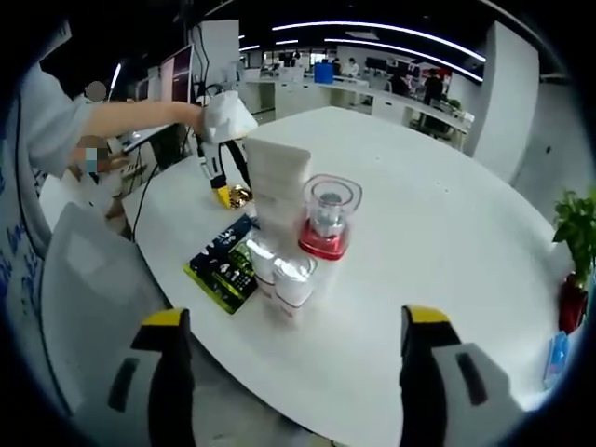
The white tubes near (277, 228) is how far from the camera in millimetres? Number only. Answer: 166
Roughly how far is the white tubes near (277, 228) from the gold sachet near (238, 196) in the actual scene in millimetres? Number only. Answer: 240
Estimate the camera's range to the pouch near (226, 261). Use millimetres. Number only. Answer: 273
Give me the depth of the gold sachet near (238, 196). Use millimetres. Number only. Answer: 376
